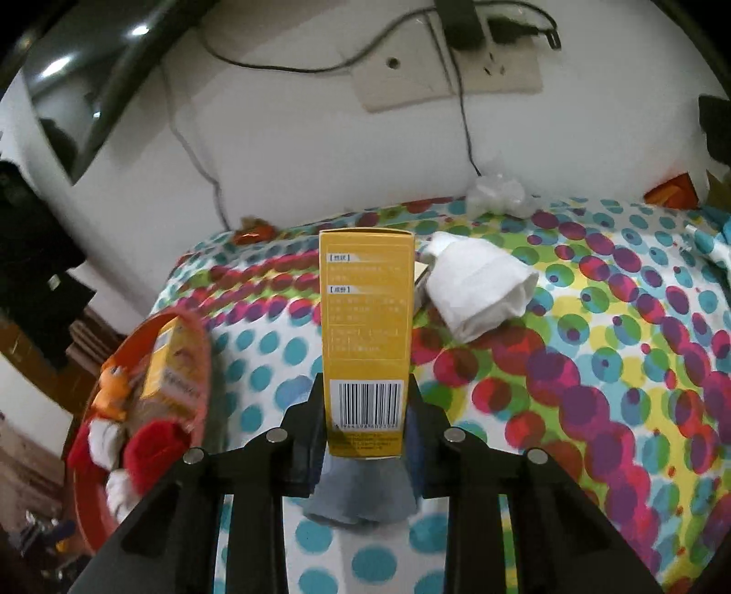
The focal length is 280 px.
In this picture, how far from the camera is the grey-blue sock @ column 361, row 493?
118 millimetres from the camera.

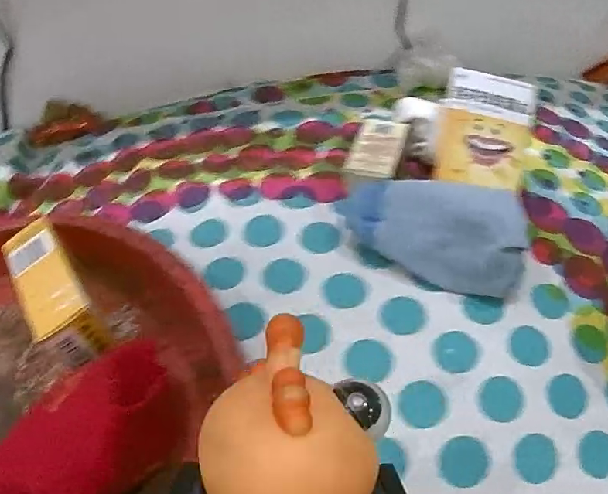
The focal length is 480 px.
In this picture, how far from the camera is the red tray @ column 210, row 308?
207 millimetres from the camera.

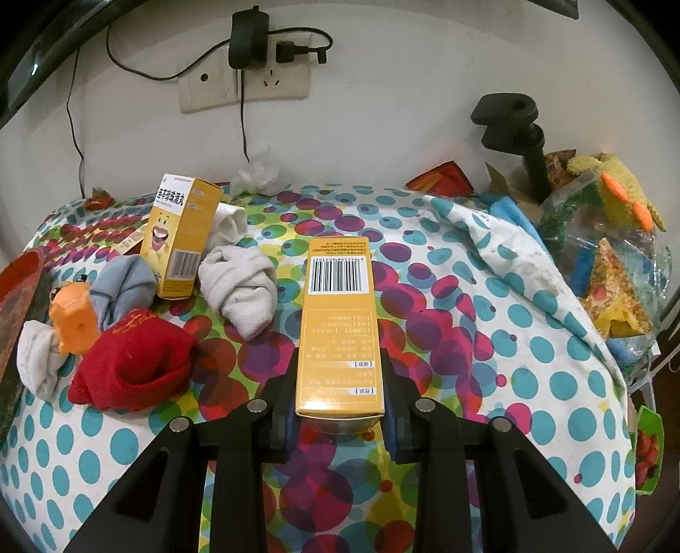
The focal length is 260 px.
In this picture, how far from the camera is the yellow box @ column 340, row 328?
96 millimetres from the camera.

